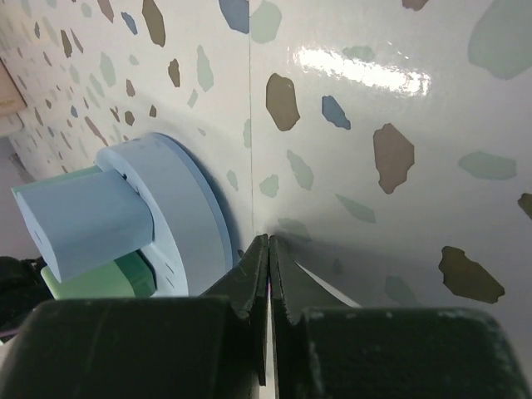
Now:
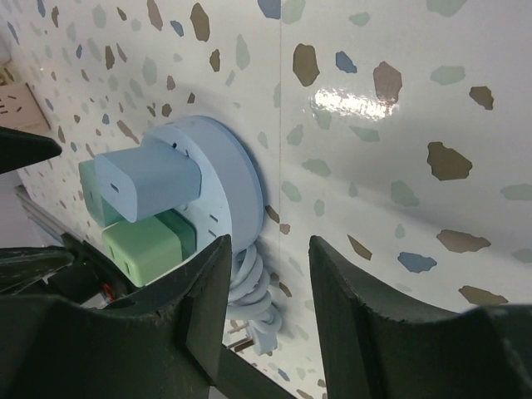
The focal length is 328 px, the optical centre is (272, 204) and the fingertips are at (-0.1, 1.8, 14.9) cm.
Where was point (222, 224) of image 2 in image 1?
[178, 279]
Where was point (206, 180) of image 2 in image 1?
[159, 226]
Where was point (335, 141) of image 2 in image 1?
[318, 207]
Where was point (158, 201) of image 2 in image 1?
[89, 260]
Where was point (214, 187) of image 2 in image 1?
[168, 237]
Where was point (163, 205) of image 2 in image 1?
[98, 262]
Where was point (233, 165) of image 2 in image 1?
[193, 211]
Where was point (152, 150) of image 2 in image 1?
[91, 185]
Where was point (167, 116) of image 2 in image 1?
[131, 125]
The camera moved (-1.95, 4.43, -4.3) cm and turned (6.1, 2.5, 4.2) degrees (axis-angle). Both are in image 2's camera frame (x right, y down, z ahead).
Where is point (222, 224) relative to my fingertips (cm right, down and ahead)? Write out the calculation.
In image 1: (178, 279)
Lens distortion: small
With the camera's turn undone = (178, 279) rotated by (-6.1, -2.5, -4.2) degrees = (166, 326)
Shift in y = 326 - 224 = 102 px
Pixels from centre = 326 - 204 = 122 px
Depth = (focal length × move down - pixels from centre × move ahead) / shift = (328 × 4.43 - 122 × (-4.3)) / 102 = (1453.04 - (-524.6)) / 102 = 1977.64 / 102 = 19.4 cm
Right of the camera = (x - centre x) × depth / focal length = (222 - 272) × 19.4 / 328 = -3.0 cm
Down from the camera = (y - centre y) × depth / focal length = (224 - 204) × 19.4 / 328 = 1.2 cm
From the fingertips = (right, down, depth) - fingertips = (-3.0, 1.2, 19.4) - (-0.1, 1.8, 14.9) = (-2.9, -0.6, 4.5) cm
Between the fingers? no
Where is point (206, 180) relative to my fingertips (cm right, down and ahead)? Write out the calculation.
In image 1: (159, 226)
Lens distortion: small
With the camera's turn undone = (159, 226) rotated by (-6.1, -2.5, -4.2) degrees = (144, 271)
Shift in y = 271 - 180 = 91 px
Pixels from centre = 271 - 204 = 67 px
Depth = (focal length × move down - pixels from centre × move ahead) / shift = (328 × 4.43 - 67 × (-4.3)) / 91 = (1453.04 - (-288.1)) / 91 = 1741.14 / 91 = 19.1 cm
Right of the camera = (x - centre x) × depth / focal length = (206 - 272) × 19.1 / 328 = -3.8 cm
Down from the camera = (y - centre y) × depth / focal length = (180 - 204) × 19.1 / 328 = -1.4 cm
From the fingertips = (right, down, depth) - fingertips = (-3.8, -1.4, 19.1) - (-0.1, 1.8, 14.9) = (-3.7, -3.2, 4.2) cm
Between the fingers? no
